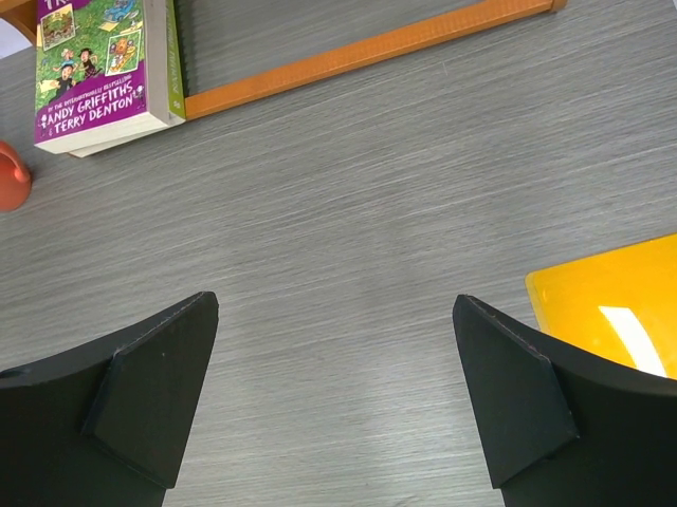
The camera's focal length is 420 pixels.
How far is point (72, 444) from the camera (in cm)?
7.1
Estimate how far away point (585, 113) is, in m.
0.322
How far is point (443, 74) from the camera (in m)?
0.357
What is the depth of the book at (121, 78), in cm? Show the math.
Actual size ≈ 13.5 cm
Edges: (36, 78), (180, 78)
Size in pixels = 180 - 36 = 144 px
Distance from the camera = focal length * actual size / size in pixels = 420 * 13.5 / 144 = 39.4 cm
